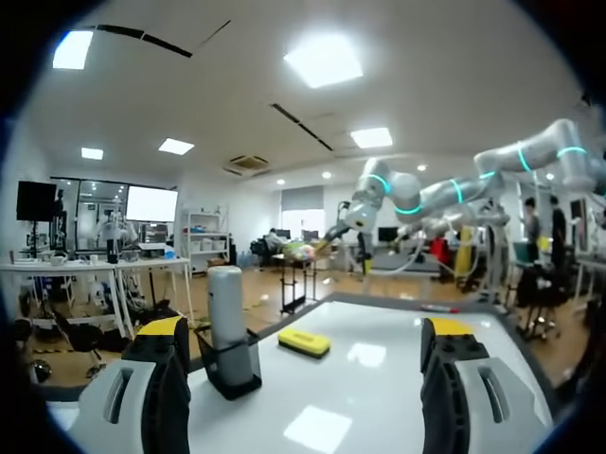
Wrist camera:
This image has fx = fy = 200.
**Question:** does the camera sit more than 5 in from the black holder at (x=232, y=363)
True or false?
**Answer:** True.

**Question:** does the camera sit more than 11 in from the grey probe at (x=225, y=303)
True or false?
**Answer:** False.

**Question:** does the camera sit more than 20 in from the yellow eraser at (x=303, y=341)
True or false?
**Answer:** False.

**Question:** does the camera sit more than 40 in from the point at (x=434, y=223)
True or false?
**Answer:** True.

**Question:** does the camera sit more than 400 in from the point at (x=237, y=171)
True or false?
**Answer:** False.

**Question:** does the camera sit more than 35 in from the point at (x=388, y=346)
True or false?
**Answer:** False.

